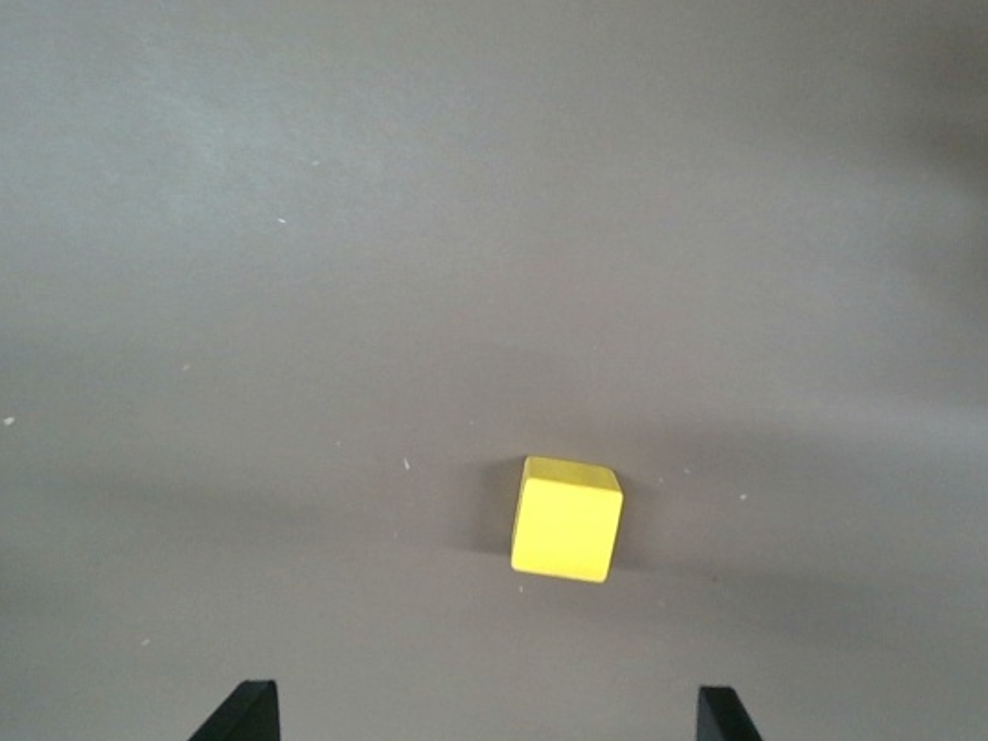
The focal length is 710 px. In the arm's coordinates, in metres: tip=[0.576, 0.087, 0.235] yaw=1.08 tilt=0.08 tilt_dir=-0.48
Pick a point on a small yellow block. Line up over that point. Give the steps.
Small yellow block: at (571, 501)
Where the gripper would land: (517, 467)
Offset right in the picture: about 0.027 m
Offset up in the picture: about -0.007 m
Picture right, in the arm's axes = (cos(yaw), sin(yaw)) = (cos(1.08), sin(1.08)) = (0.471, 0.882)
Picture up, in the arm's axes = (-sin(yaw), cos(yaw)) = (-0.882, 0.471)
Move = offset right * picture right + offset up * picture up = 0.027 * (0.471, 0.882) + (-0.007) * (-0.882, 0.471) = (0.019, 0.021) m
Target = tip + move = (0.576, 0.087) + (0.019, 0.021) = (0.595, 0.108) m
Length of the move = sqrt(0.019^2 + 0.021^2) = 0.028 m
Lined up to begin with (within 0.02 m)? 0.028 >= 0.02, so no
